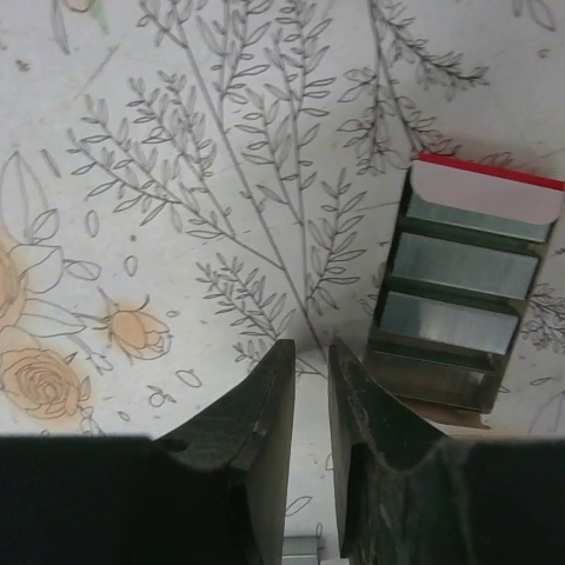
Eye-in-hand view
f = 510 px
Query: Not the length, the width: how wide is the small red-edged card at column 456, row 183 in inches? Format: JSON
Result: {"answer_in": 0.4}
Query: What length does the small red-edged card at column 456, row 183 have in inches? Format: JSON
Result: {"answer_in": 1.5}
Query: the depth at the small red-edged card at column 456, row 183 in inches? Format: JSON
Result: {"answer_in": 4.8}
